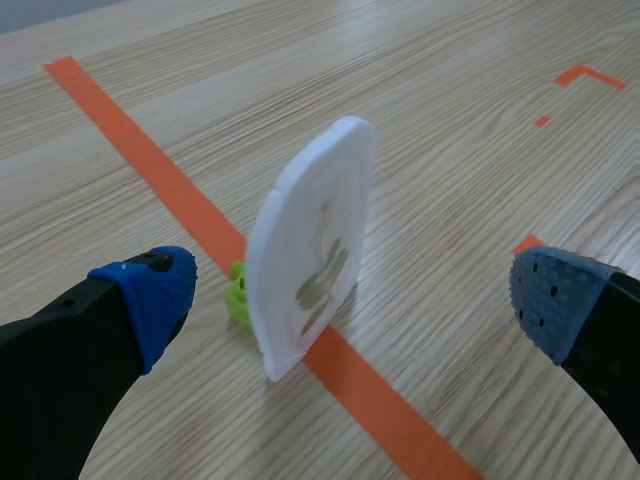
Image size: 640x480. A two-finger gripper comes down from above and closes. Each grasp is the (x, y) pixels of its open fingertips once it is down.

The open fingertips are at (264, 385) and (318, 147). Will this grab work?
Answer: Yes

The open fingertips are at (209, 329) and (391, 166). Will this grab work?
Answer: Yes

